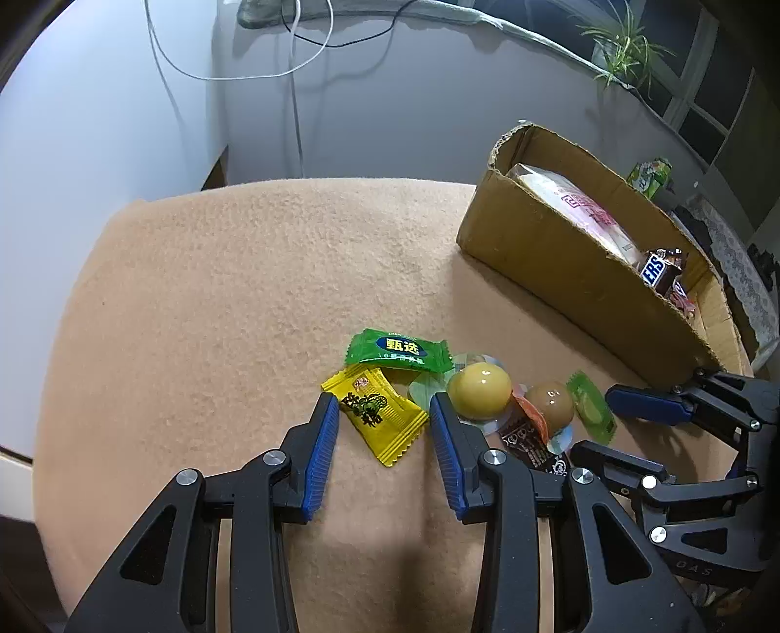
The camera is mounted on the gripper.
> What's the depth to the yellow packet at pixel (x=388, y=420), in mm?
The camera is separated from the yellow packet at pixel (x=388, y=420) by 118 millimetres.
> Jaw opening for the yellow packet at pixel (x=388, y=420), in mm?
From the image, the width of the yellow packet at pixel (x=388, y=420) is estimated at 22 millimetres.
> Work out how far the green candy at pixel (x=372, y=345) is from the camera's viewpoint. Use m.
The camera is separated from the green candy at pixel (x=372, y=345) by 0.132 metres.
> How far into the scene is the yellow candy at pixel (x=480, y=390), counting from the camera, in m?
From where the picture was taken, the yellow candy at pixel (x=480, y=390) is about 0.120 metres away.
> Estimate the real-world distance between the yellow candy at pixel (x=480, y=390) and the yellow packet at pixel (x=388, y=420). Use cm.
Between the yellow candy at pixel (x=480, y=390) and the yellow packet at pixel (x=388, y=420), the distance is 4.1 centimetres.
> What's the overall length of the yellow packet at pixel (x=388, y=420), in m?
Physically, the yellow packet at pixel (x=388, y=420) is about 0.044 metres in length.
